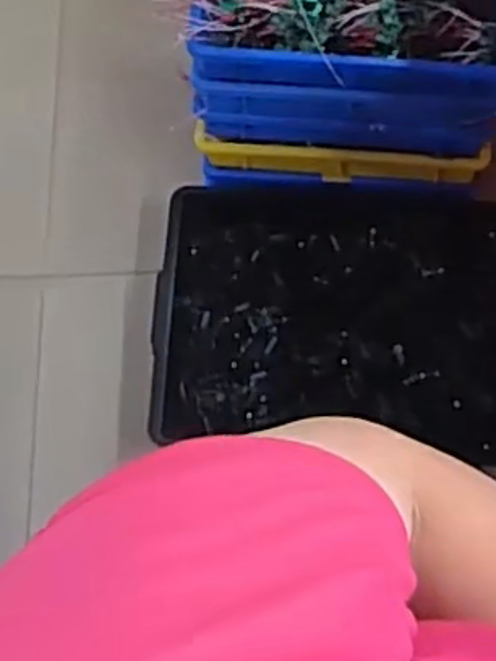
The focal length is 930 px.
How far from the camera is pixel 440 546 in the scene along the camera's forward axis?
1.137ft

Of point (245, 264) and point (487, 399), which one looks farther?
point (245, 264)

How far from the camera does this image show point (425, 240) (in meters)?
1.184

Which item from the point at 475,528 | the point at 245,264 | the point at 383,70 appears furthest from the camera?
the point at 245,264

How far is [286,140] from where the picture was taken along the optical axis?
110.4 cm

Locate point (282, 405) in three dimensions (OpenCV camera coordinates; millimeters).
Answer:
(44, 92, 1170)

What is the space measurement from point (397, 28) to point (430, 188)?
0.278 metres

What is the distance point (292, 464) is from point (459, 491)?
10.0 cm

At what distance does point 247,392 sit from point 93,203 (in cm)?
36.6

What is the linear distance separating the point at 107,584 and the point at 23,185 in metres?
1.187

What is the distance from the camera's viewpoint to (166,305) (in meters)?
1.158

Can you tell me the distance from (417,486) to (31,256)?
1014mm

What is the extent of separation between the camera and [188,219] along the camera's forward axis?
123.1 centimetres

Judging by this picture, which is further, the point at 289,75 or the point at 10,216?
the point at 10,216

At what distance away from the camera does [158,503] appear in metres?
0.262

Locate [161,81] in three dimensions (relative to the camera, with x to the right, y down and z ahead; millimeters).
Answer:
(-127, -363, 1325)

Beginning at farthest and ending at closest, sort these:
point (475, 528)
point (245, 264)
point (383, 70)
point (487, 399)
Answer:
point (245, 264) → point (487, 399) → point (383, 70) → point (475, 528)

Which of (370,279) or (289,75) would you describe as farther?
(370,279)

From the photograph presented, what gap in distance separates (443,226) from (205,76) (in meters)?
0.369

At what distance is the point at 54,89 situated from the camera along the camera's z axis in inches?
54.07

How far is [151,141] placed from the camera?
130.1 centimetres

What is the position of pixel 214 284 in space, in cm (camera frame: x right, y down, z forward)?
(-4.4, -6.3, 123.1)

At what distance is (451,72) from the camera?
3.126ft
